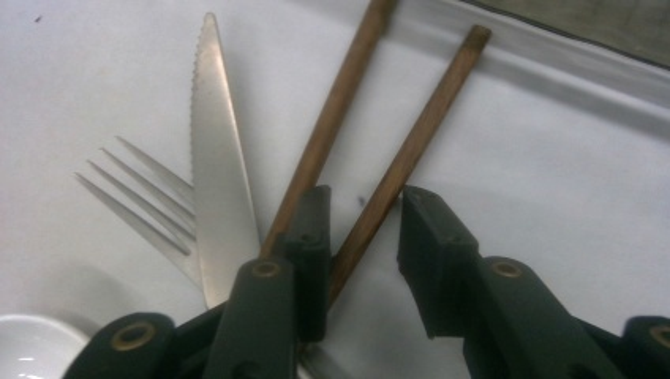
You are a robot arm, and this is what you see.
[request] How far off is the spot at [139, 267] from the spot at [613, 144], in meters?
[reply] It's about 0.163 m.
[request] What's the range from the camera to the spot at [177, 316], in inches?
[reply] It's about 4.5 in away.
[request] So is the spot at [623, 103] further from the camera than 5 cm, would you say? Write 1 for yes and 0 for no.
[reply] 1
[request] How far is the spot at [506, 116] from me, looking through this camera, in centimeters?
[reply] 11.3 cm.
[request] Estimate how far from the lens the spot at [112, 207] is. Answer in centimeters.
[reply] The depth is 12.4 cm.
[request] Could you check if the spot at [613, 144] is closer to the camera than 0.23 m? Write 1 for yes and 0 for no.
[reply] 1
